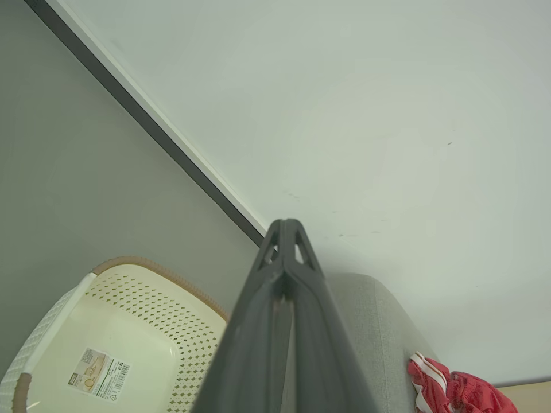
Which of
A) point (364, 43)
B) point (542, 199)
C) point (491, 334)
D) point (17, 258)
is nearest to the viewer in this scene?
point (17, 258)

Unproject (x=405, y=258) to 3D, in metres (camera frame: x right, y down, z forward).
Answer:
(0.394, 0.157, 0.823)

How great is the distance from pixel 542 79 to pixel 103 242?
0.871 metres

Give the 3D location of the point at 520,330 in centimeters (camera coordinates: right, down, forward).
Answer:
(90.4, 45.4, 94.5)

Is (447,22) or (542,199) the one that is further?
(542,199)

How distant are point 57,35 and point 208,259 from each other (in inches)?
23.23

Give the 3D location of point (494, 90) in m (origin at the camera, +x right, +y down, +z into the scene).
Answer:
(0.421, -0.223, 0.518)

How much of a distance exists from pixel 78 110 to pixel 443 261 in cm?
100.2

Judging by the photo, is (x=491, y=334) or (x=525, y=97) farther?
(x=491, y=334)

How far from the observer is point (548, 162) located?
0.577 m

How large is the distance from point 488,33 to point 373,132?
0.252m

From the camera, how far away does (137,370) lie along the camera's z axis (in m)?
0.486

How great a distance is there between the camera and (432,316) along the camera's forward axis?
38.53 inches

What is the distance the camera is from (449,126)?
0.573 m

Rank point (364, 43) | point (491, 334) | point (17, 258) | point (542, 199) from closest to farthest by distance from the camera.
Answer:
point (17, 258) < point (364, 43) < point (542, 199) < point (491, 334)

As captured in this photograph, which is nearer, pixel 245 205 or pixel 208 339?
pixel 208 339

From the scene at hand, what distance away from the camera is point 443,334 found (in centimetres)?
103.6

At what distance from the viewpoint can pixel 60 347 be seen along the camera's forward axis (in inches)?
16.08

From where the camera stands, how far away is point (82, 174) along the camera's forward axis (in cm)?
53.8

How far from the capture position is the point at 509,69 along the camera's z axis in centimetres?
49.2

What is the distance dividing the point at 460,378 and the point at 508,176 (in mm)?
457

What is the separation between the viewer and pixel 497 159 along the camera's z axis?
0.597 m

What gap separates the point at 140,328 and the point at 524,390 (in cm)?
145.6
